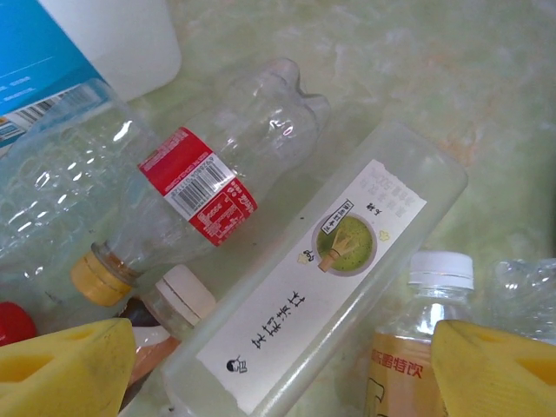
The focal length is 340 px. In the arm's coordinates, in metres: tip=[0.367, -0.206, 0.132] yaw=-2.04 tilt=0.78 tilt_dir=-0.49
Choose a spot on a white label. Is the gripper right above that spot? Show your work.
White label: pixel (321, 287)
Going straight down, the gripper lands at: (279, 311)
Error right in the picture ~ 0.018 m
Error up in the picture ~ 0.010 m
Picture right, in the arm's axes = (cos(yaw), sin(yaw)) = (cos(-2.04), sin(-2.04)) = (-0.452, -0.892)
Picture up, in the arm's axes = (-sin(yaw), cos(yaw)) = (0.892, -0.452)
Move = error right * picture right + error up * picture up = 0.018 * (-0.452, -0.892) + 0.010 * (0.892, -0.452) = (0.001, -0.021) m
Target = tip + move = (0.367, -0.206) + (0.001, -0.021) = (0.368, -0.227) m
Distance to move = sqrt(0.001**2 + (-0.021)**2) = 0.021 m
Lined up (within 0.02 m)? 0.021 >= 0.02, so no
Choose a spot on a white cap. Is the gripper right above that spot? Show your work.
White cap: pixel (441, 270)
Going straight down, the gripper lands at: (279, 311)
Error right in the picture ~ 0.082 m
Error up in the picture ~ 0.020 m
Picture right, in the arm's axes = (cos(yaw), sin(yaw)) = (cos(-2.04), sin(-2.04)) = (-0.452, -0.892)
Picture up, in the arm's axes = (-sin(yaw), cos(yaw)) = (0.892, -0.452)
Move = error right * picture right + error up * picture up = 0.082 * (-0.452, -0.892) + 0.020 * (0.892, -0.452) = (-0.019, -0.082) m
Target = tip + move = (0.367, -0.206) + (-0.019, -0.082) = (0.348, -0.288) m
Distance to move = sqrt((-0.019)**2 + (-0.082)**2) = 0.084 m
Lined up (within 0.02 m)? 0.084 >= 0.02, so no
